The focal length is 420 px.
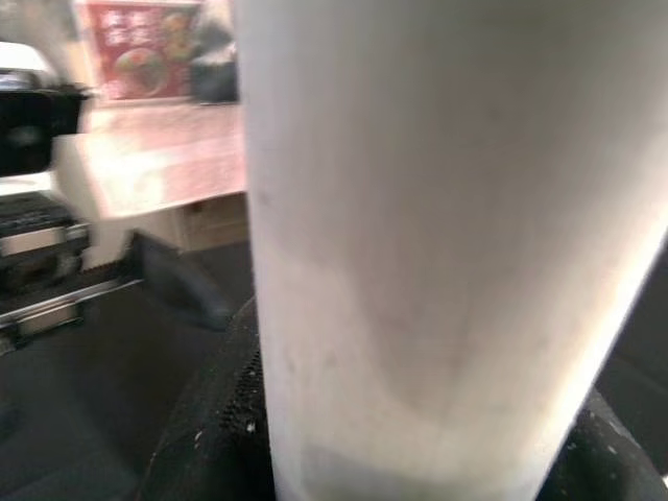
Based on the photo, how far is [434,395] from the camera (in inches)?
2.22

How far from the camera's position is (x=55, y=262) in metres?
0.180

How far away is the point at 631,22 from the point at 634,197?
0.017 m

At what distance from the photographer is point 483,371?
54 mm

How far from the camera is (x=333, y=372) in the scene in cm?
5.8

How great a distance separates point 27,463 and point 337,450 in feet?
0.831

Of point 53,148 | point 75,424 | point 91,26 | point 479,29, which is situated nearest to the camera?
point 479,29

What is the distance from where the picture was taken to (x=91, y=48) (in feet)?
1.723

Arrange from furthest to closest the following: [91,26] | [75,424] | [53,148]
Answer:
[91,26] > [75,424] > [53,148]

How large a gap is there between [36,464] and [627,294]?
0.948ft

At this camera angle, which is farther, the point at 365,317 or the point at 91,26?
the point at 91,26

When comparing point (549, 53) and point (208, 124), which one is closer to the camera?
point (549, 53)

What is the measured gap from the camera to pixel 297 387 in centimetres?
6.1

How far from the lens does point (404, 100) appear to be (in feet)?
0.138

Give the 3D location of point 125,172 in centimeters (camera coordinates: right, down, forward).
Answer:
(-29.7, -10.4, 60.2)

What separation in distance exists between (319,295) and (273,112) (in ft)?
0.075

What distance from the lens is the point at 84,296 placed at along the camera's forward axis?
192mm

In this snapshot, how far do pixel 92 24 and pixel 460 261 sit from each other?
2.041ft

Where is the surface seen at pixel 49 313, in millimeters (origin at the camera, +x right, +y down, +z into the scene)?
(-121, 29, 179)

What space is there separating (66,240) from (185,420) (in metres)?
0.152

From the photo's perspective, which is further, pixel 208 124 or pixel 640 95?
pixel 208 124

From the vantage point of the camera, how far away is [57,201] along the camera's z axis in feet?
0.613

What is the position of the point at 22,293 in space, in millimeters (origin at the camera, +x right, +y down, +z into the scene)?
(-130, 20, 175)
